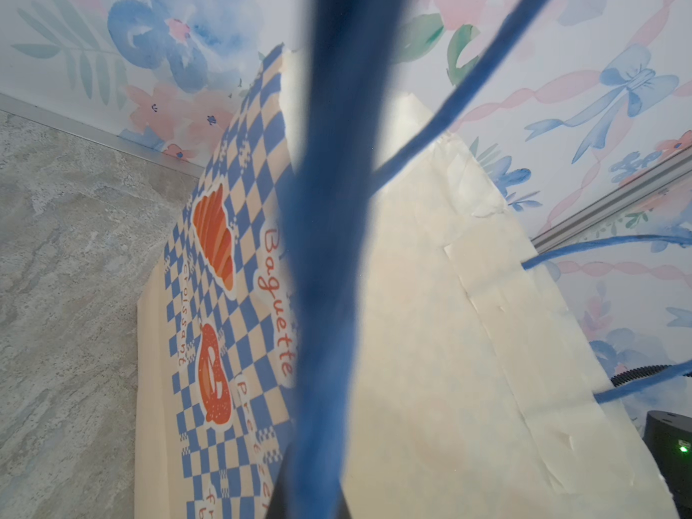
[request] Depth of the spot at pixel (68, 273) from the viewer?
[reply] Approximately 11.2 in
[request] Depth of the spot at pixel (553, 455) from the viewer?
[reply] Approximately 8.7 in
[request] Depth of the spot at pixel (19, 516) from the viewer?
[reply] Approximately 7.8 in
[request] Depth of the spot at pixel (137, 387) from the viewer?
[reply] Approximately 10.7 in
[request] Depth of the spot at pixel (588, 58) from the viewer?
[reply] Approximately 19.1 in
